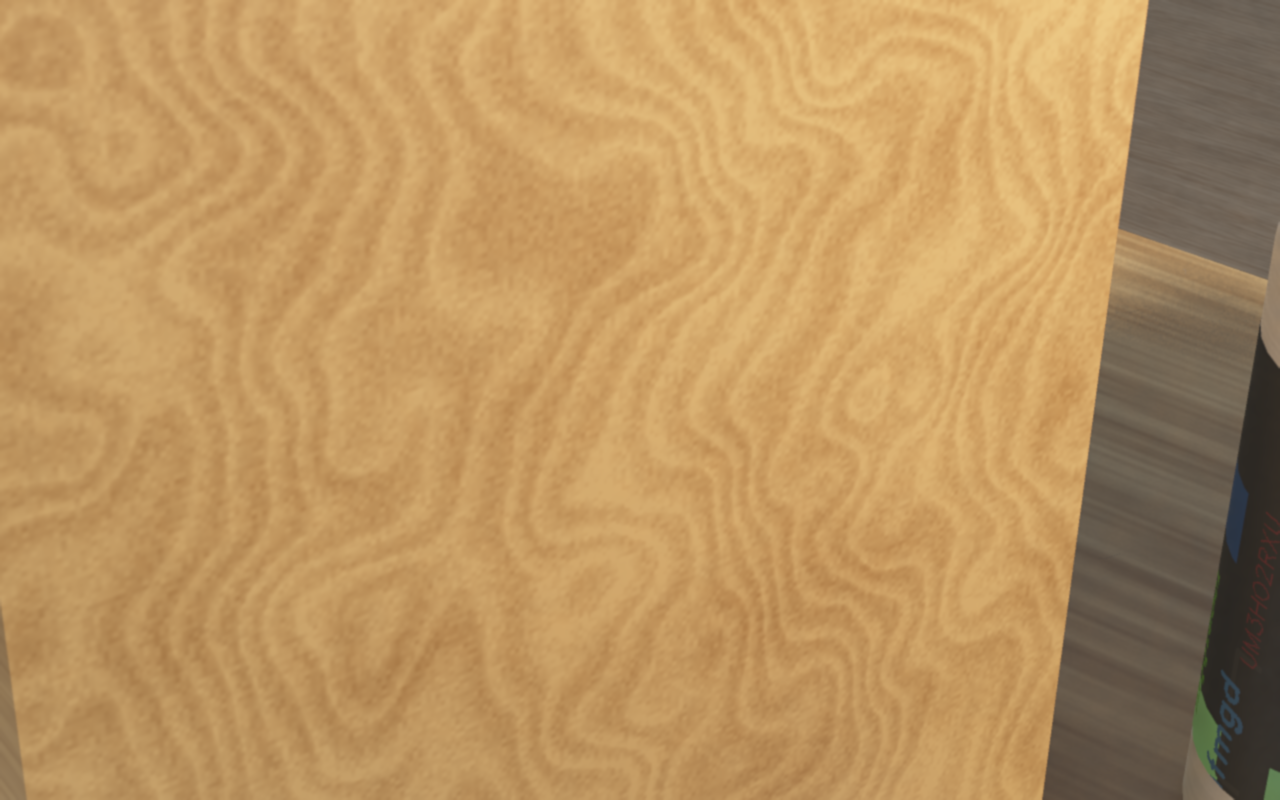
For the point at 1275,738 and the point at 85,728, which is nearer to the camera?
the point at 85,728

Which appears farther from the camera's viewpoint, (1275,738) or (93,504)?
(1275,738)

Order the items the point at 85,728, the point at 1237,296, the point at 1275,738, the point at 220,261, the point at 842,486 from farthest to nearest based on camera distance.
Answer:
the point at 1237,296
the point at 1275,738
the point at 842,486
the point at 85,728
the point at 220,261

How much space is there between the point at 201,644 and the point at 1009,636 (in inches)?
6.29

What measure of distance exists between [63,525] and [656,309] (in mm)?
88

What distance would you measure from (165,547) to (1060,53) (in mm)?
150

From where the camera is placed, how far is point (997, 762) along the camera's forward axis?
1.567 feet

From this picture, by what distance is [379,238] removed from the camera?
34.1 cm

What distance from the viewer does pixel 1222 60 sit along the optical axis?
2689 millimetres

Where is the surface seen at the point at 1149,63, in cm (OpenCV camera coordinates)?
(49.6, -32.8, 268.0)

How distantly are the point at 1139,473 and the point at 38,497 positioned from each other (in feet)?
1.100

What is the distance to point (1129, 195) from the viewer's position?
245.5cm

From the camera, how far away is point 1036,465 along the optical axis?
1.457 feet

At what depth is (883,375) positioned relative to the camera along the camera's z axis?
0.411 m

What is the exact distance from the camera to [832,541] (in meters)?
0.422

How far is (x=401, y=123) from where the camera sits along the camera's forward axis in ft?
1.099

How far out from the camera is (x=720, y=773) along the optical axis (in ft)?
1.419

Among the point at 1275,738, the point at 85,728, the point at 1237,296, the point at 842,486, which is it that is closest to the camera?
the point at 85,728

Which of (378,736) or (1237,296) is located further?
(1237,296)

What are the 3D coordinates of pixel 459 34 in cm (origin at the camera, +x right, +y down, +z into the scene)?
(-2.2, -4.4, 33.4)

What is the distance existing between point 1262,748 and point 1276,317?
0.269 feet

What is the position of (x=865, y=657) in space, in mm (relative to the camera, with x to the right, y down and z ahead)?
(36, 41, 441)

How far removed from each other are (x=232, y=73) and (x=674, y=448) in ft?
0.331
